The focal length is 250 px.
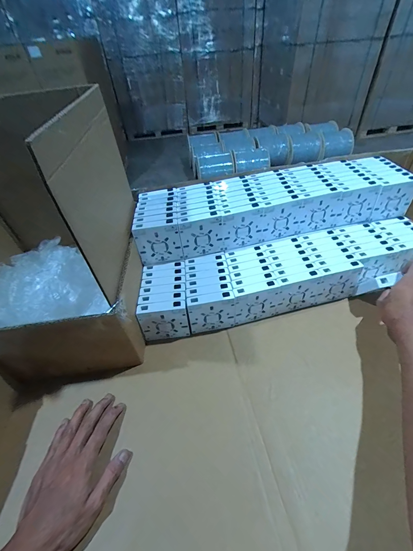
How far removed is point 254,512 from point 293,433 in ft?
0.351

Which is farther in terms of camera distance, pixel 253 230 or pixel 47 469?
pixel 253 230

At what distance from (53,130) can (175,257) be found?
1.021 ft

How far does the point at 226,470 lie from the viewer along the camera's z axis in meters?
0.339

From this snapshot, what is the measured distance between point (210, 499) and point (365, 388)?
27.7cm

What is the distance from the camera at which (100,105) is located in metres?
0.413

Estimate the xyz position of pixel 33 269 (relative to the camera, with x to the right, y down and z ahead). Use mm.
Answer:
(-321, -12, 469)

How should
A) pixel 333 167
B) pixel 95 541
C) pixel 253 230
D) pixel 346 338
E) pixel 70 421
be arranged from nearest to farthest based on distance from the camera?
pixel 95 541, pixel 70 421, pixel 346 338, pixel 253 230, pixel 333 167

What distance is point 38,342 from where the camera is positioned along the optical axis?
1.264 feet

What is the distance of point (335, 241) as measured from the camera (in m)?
0.542

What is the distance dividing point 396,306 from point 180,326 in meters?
0.357

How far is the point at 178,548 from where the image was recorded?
0.288m

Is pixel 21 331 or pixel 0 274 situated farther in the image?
pixel 0 274

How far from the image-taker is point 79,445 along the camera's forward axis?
344 mm

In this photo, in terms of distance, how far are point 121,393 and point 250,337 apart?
24.9cm

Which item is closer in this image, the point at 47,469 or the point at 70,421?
the point at 47,469

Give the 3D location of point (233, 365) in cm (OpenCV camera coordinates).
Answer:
(4.7, 15.8, 44.7)

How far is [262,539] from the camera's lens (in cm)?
28.7

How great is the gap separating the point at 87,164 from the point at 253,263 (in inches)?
13.08

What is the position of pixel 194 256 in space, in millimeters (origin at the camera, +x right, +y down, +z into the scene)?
(-25, -40, 535)

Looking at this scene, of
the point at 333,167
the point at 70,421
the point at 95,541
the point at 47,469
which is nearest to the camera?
the point at 95,541

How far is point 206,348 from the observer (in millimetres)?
474

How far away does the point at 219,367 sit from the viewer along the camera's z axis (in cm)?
44.5
